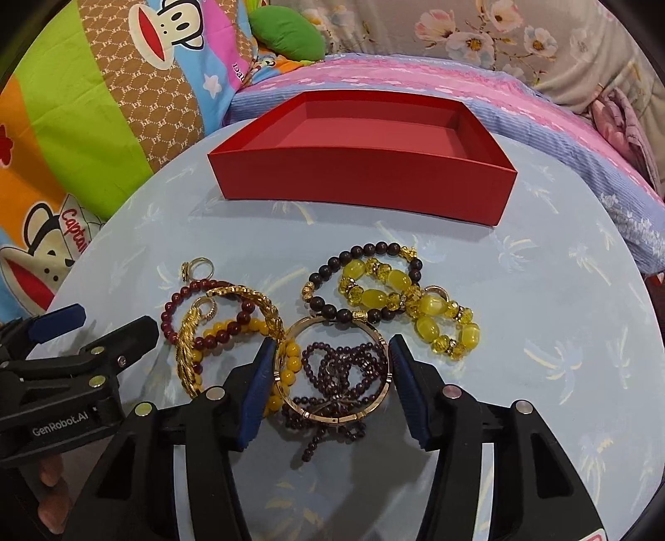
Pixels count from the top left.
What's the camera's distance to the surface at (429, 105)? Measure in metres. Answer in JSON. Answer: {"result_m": 0.290}
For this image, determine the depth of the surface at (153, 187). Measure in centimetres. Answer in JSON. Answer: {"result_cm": 27.3}
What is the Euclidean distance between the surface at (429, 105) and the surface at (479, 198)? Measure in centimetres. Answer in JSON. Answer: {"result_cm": 23.6}
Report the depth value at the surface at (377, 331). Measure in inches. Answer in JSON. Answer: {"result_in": 5.1}
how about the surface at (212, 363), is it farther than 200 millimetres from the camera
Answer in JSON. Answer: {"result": false}
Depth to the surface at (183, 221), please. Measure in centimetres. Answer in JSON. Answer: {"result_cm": 20.9}
